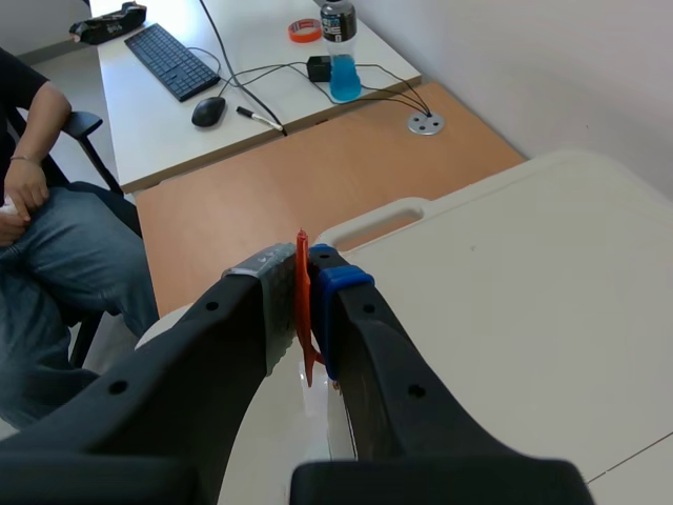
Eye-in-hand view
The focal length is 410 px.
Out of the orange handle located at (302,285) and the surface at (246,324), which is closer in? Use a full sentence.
In the comparison between the orange handle located at (302,285) and the surface at (246,324), the closer to the camera is the surface at (246,324).
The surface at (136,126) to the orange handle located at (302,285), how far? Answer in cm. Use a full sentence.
The distance separating the surface at (136,126) and the orange handle located at (302,285) is roughly 99.4 centimeters.
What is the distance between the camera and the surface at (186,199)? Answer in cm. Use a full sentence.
The z-distance from the camera to the surface at (186,199) is 79.8 centimeters.
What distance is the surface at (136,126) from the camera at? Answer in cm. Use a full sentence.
The camera sees the surface at (136,126) at a depth of 94.5 centimeters.
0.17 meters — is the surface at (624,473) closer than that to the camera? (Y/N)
N
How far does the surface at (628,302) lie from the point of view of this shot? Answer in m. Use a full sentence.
The surface at (628,302) appears at a camera distance of 0.351 meters.
